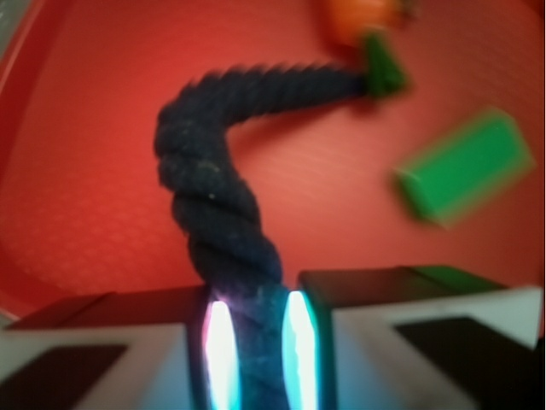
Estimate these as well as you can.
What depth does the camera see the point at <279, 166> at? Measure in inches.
Looking through the camera, the point at <279, 166> is about 5.9 in away.

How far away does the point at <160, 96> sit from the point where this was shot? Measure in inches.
The point at <160, 96> is at a depth of 6.0 in.

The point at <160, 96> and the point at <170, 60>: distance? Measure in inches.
As the crow flies, the point at <160, 96> to the point at <170, 60> is 0.9 in.

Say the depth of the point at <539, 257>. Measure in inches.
The camera is separated from the point at <539, 257> by 5.7 in.

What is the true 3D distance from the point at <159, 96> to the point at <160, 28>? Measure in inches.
Taking depth into account, the point at <159, 96> and the point at <160, 28> are 1.6 in apart.

